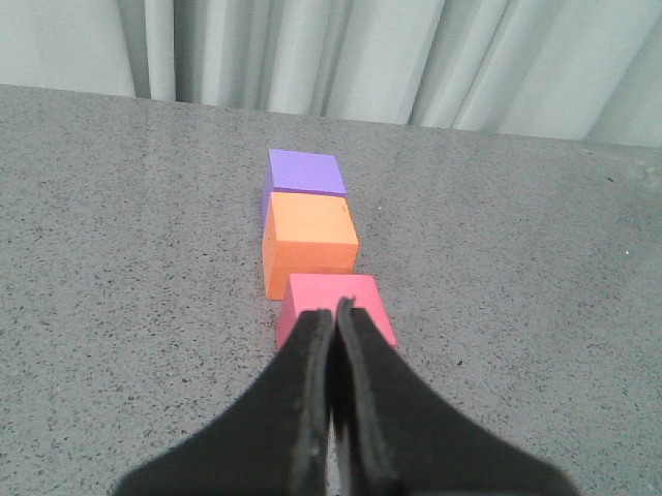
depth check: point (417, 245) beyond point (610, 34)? No
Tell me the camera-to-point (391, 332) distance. 12.0in
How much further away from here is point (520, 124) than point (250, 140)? 7.4in
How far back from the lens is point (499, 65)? 26.3in
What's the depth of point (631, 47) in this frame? 27.9in
